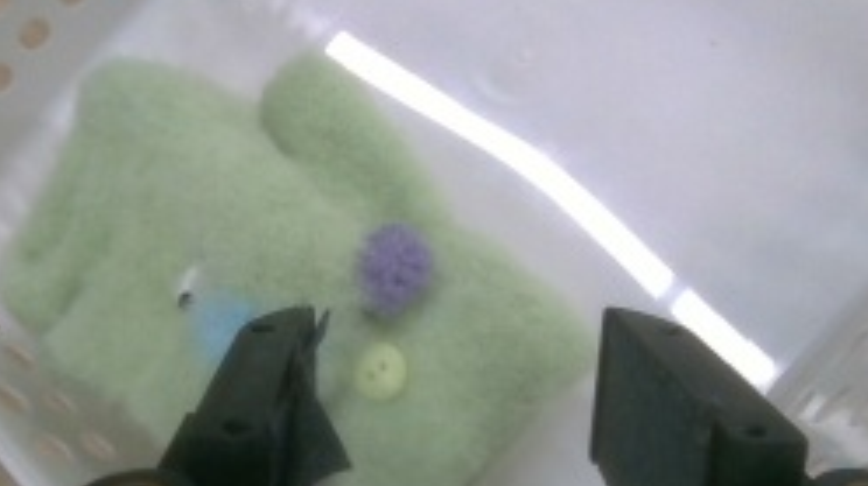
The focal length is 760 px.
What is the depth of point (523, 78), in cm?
19.5
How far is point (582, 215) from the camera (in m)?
0.19
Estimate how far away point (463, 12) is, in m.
0.20
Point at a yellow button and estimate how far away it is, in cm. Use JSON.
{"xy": [379, 375], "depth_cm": 16.2}
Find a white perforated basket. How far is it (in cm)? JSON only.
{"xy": [768, 106], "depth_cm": 18.1}
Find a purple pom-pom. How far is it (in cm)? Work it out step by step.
Pixel: (397, 260)
Endpoints: (395, 225), (395, 312)
Apparent span = 312 - 225 = 87 px
Actual span ≈ 1.9 cm
Depth = focal length * actual span / apparent span = 760 * 1.9 / 87 = 16.6 cm
